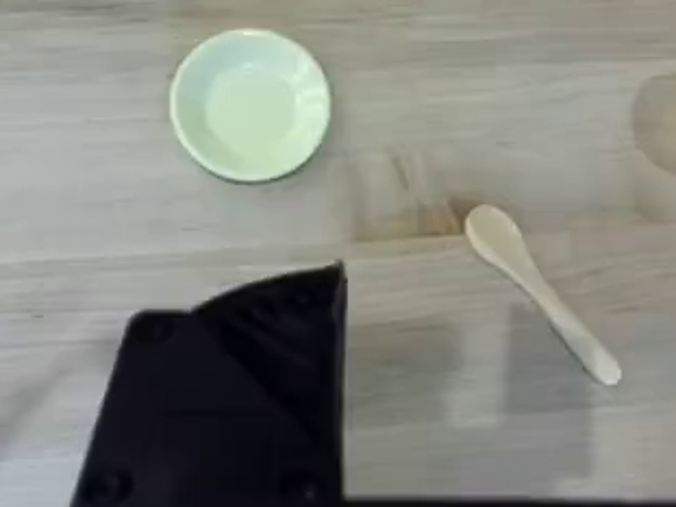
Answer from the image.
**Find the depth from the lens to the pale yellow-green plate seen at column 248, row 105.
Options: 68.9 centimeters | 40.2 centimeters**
40.2 centimeters

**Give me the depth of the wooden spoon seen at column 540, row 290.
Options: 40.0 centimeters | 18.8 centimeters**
40.0 centimeters

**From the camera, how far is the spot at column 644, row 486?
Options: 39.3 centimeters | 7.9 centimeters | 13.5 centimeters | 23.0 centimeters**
39.3 centimeters

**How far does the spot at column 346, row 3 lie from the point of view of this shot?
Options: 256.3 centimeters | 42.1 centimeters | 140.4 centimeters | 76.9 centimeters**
42.1 centimeters

